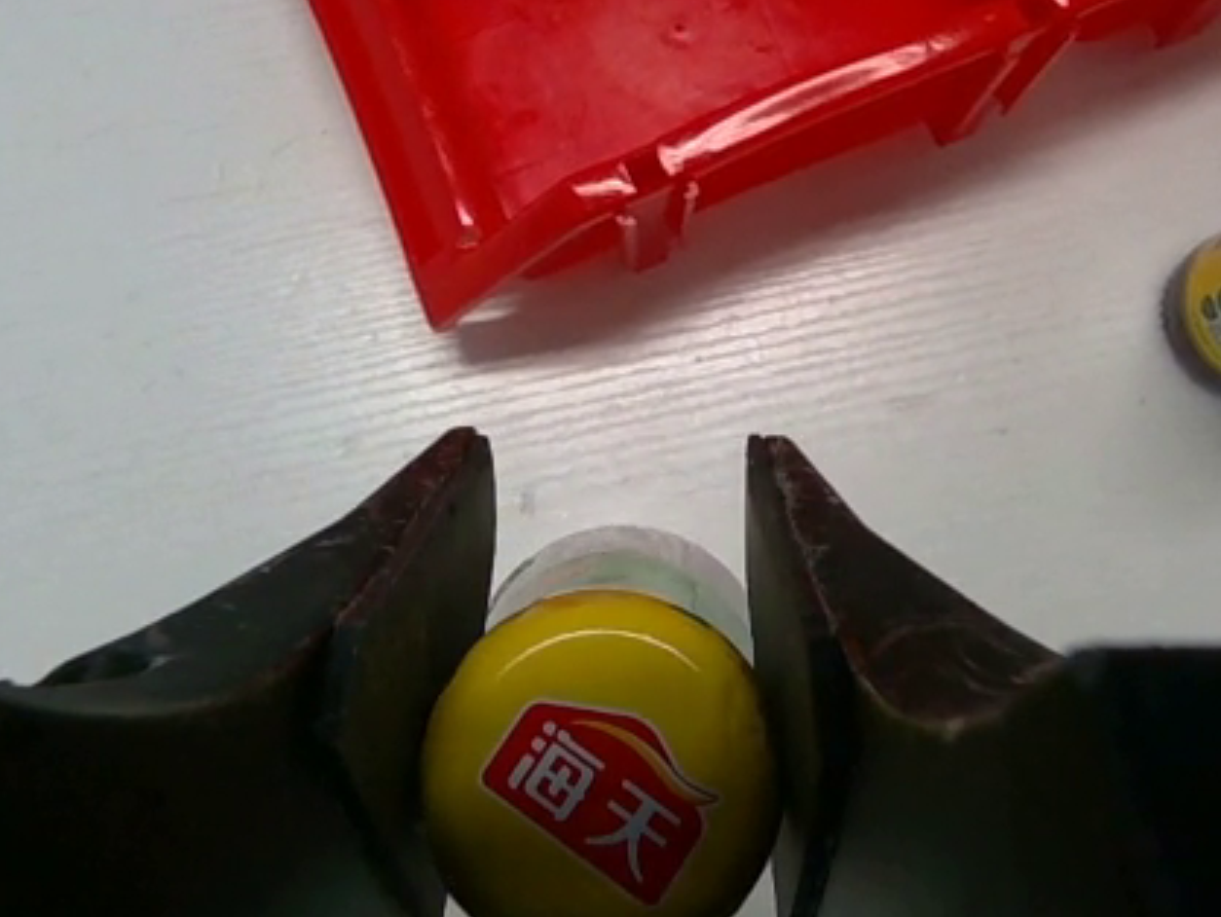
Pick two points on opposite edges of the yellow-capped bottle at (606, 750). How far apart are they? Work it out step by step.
Actual size ≈ 3.1 cm
Endpoints: (426, 787), (764, 719)
Size in pixels = √((764 − 426)² + (787 − 719)²) = 345 px
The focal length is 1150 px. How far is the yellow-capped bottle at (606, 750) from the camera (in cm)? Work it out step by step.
Depth = focal length × actual size / size in pixels = 1150 × 3.1 / 345 = 10.3 cm
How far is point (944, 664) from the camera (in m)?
0.07
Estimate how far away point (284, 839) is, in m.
0.07
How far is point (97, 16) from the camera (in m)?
0.32
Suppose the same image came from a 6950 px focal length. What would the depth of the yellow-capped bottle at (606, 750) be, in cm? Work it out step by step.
Depth = focal length × actual size / size in pixels = 6950 × 3.1 / 345 = 62.4 cm
